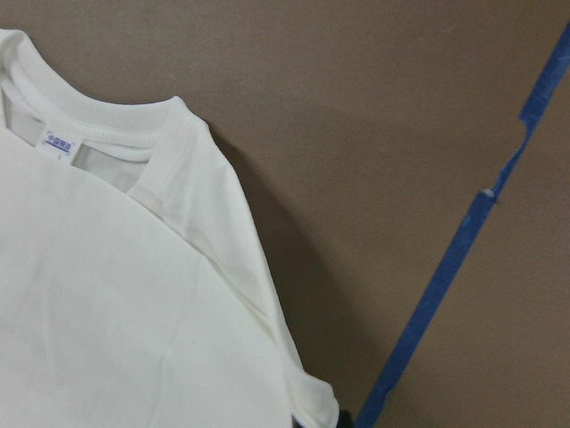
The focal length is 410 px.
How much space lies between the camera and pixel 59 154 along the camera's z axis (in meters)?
0.28

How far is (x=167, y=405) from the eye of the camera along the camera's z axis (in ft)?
0.84

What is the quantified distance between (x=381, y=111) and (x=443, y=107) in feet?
0.11

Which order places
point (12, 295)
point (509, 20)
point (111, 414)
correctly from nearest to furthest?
point (509, 20)
point (111, 414)
point (12, 295)

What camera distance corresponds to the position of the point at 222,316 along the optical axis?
24.0 centimetres

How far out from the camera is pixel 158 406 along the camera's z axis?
0.26 metres

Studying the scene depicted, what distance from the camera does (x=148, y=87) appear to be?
0.887 ft

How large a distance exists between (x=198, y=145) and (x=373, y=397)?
0.595 feet

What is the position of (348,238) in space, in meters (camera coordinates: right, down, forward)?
(0.036, 0.015, 0.236)

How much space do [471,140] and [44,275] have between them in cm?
28.7

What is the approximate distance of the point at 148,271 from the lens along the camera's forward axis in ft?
0.87

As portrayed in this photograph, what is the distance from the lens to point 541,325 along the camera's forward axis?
0.691 ft

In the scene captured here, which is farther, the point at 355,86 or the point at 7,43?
the point at 7,43

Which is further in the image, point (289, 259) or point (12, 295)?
point (12, 295)

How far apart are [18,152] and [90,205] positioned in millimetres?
71

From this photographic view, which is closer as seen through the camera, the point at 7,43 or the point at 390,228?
the point at 390,228

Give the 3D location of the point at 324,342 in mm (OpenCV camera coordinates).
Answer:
(22, 75, 238)

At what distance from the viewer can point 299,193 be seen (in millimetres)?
244

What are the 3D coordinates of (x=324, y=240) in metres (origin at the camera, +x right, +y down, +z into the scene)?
(0.022, 0.016, 0.239)

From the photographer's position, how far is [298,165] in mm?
244

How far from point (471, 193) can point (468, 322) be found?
68 millimetres

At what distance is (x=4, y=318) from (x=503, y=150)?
0.34 metres

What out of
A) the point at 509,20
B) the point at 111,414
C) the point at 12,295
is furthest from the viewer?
the point at 12,295
